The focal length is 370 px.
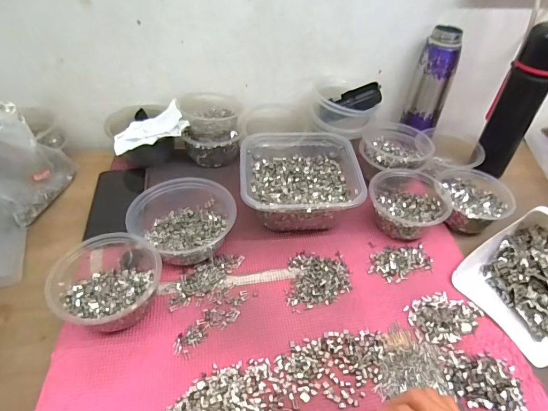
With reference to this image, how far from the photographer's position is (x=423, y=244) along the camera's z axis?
533 mm

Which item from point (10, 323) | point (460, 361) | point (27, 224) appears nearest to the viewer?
point (460, 361)

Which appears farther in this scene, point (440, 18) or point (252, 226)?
point (440, 18)

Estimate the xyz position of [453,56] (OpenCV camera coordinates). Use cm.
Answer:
(29.8, -24.8, 60.2)

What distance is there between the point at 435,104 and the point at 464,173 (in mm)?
146

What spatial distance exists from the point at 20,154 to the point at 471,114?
2.570 ft

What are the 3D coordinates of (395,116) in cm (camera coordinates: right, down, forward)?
(24.1, -17.6, 72.2)

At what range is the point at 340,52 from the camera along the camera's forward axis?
64.2 cm

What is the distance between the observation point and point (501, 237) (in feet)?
1.669

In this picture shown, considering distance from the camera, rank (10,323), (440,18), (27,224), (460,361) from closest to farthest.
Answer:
(460,361), (10,323), (27,224), (440,18)

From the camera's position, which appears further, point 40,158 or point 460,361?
point 40,158

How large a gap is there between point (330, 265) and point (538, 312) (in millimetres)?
264

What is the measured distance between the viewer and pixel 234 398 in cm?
38.3

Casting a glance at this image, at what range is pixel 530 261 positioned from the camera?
467 millimetres

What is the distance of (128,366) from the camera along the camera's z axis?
41.0 cm

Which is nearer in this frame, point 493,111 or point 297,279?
point 297,279

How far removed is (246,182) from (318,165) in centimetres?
14.0

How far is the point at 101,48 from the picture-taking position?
607mm

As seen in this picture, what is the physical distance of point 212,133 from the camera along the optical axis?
60.8 centimetres

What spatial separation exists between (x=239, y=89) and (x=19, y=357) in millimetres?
494

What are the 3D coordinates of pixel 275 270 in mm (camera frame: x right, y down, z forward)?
(3, 87, 501)

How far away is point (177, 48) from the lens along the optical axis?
0.620 metres

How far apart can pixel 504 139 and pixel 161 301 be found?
597mm
